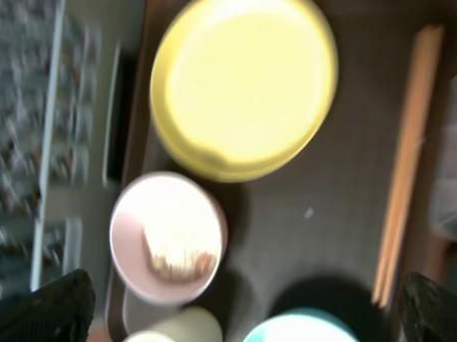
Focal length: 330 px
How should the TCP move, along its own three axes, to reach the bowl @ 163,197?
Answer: 8.2 cm to the left / 8.4 cm down / 22.3 cm forward
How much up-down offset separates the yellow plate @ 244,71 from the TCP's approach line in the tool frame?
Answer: 3.3 cm up
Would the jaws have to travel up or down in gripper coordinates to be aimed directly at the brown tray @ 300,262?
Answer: Down
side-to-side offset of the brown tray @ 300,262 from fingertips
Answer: 5.4 cm to the right
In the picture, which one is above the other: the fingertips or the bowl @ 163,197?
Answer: The bowl @ 163,197
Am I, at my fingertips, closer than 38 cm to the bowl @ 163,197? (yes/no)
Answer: Yes
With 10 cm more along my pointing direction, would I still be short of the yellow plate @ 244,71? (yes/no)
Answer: Yes
